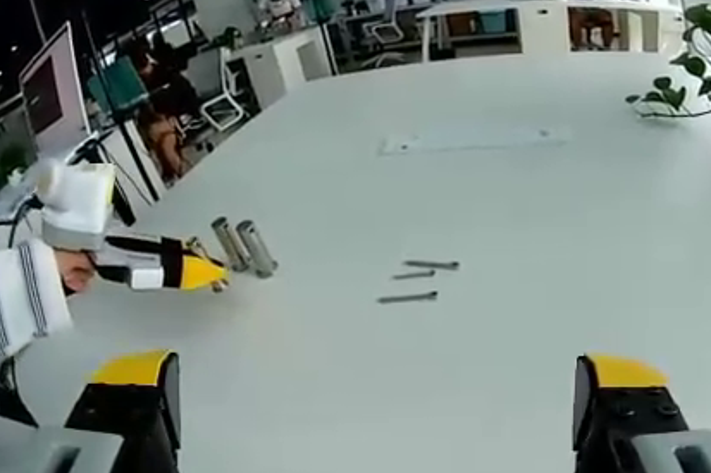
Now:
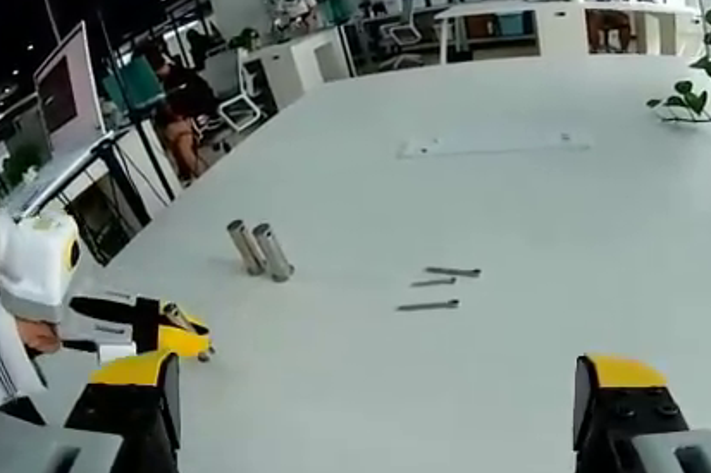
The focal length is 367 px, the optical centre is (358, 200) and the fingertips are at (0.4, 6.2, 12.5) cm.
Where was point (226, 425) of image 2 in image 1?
[215, 422]
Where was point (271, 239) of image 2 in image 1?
[254, 236]
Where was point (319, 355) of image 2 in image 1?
[303, 350]
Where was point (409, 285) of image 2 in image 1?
[388, 278]
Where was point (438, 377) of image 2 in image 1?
[419, 369]
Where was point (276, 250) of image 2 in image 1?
[259, 246]
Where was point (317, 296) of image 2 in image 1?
[300, 293]
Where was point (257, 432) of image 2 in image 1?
[246, 428]
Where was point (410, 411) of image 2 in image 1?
[393, 404]
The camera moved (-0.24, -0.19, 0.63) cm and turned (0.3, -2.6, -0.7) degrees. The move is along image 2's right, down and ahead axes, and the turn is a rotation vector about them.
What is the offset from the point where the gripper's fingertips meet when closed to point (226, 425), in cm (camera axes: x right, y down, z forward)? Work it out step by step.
Match in image 1: (215, 422)
Lens distortion: too large to triangulate
Depth by eye ≈ 23.9 cm
Right of the camera ≈ -10.6 cm
Down from the camera ≈ 18.0 cm
Offset = (right, down, depth) - fingertips = (-10.6, 18.0, 23.9) - (0.4, 6.2, 12.5) = (-11.0, 11.8, 11.4) cm
Between the fingers? no
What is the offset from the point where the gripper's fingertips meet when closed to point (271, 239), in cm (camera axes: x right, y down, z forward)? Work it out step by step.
Match in image 1: (254, 236)
Lens distortion: small
Without the rotation = (254, 236) rotated by (-0.3, 2.6, 0.7) degrees = (271, 236)
Parallax in y = 236 - 239 = -3 px, too small to triangulate
Depth by eye ≈ 36.0 cm
Right of the camera ≈ -8.8 cm
Down from the camera ≈ 3.9 cm
Offset = (right, down, depth) - fingertips = (-8.8, 3.9, 36.0) - (0.4, 6.2, 12.5) = (-9.2, -2.3, 23.5) cm
Between the fingers? no
